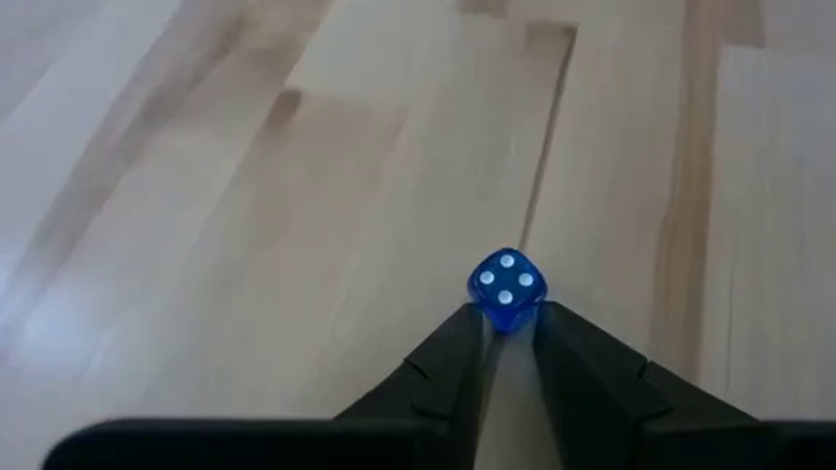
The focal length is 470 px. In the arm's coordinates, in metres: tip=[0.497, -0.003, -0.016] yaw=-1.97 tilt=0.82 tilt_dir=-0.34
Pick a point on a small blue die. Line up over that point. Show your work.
Small blue die: pixel (508, 289)
Spot straight below the gripper: (514, 318)
Offset right in the picture ≈ -0.002 m
Offset up in the picture ≈ 0.004 m
Picture right, in the arm's axes = (cos(yaw), sin(yaw)) = (cos(-1.97), sin(-1.97)) = (-0.389, -0.921)
Picture up, in the arm's axes = (-sin(yaw), cos(yaw)) = (0.921, -0.389)
Move = offset right · picture right + offset up · picture up = -0.002 · (-0.389, -0.921) + 0.004 · (0.921, -0.389) = (0.004, 0.000) m
Goal = tip + move = (0.497, -0.003) + (0.004, 0.000) = (0.501, -0.003) m
Distance to move = √(0.004² + 0.000²) = 0.004 m
Lined up before moving (within 0.02 m)? 0.004 < 0.02, so yes
